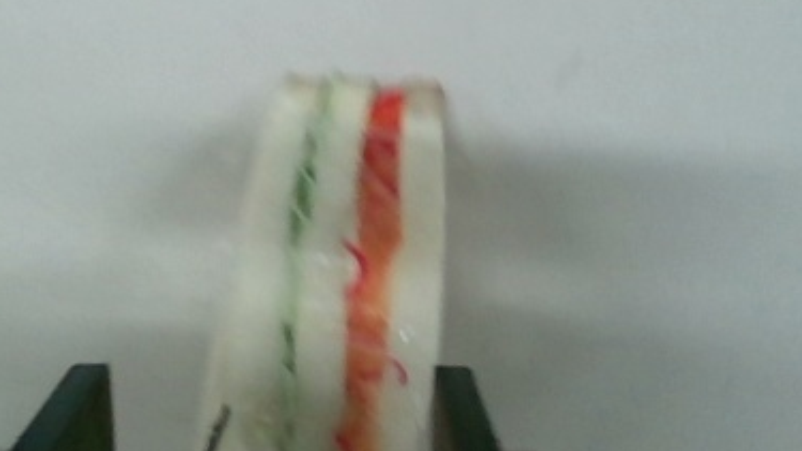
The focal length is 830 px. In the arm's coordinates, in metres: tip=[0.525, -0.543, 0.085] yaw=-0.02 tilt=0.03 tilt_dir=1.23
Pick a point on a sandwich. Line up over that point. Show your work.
Sandwich: pixel (332, 315)
Spot straight below the gripper: (283, 341)
Gap right in the image ≈ 0.012 m
Gap up in the image ≈ 0.005 m
Image right, in the arm's axes = (cos(yaw), sin(yaw)) = (cos(-0.02), sin(-0.02)) = (1.000, -0.020)
Image up, in the arm's axes = (-sin(yaw), cos(yaw)) = (0.020, 1.000)
Move = gap right × image right + gap up × image up = 0.012 × (1.000, -0.020) + 0.005 × (0.020, 1.000) = (0.012, 0.005) m
Target = tip + move = (0.525, -0.543) + (0.012, 0.005) = (0.537, -0.538) m
Length of the move = √(0.012² + 0.005²) = 0.013 m
Lined up to begin with (within 0.02 m)? 0.013 < 0.02, so yes
